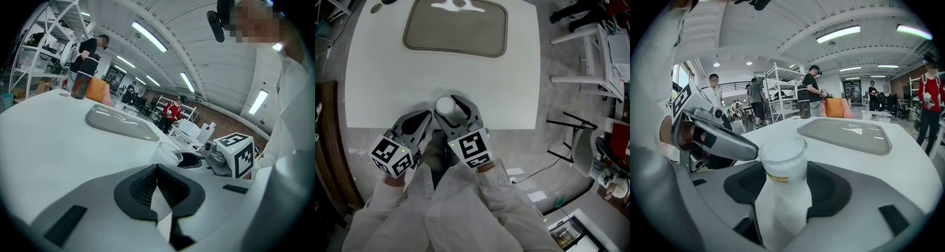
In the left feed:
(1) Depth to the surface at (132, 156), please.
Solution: Somewhere near 0.20 m.
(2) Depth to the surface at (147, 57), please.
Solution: Somewhere near 2.80 m.
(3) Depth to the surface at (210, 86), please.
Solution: Somewhere near 2.56 m.
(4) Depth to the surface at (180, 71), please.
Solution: Somewhere near 2.84 m.
